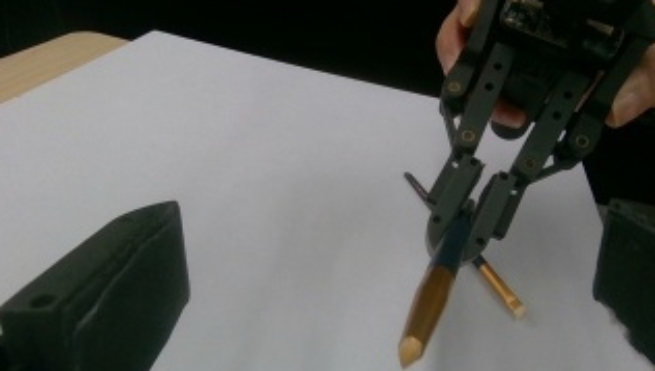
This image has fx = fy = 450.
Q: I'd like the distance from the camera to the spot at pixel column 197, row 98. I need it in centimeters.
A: 43.2cm
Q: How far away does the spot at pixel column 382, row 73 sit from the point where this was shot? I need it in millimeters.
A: 1199mm
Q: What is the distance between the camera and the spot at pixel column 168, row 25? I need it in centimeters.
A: 132.3cm
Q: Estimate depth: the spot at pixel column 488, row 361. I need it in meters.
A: 0.242m
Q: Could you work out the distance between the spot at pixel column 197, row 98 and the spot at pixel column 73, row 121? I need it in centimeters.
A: 10.7cm
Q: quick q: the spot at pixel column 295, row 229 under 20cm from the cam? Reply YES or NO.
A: NO
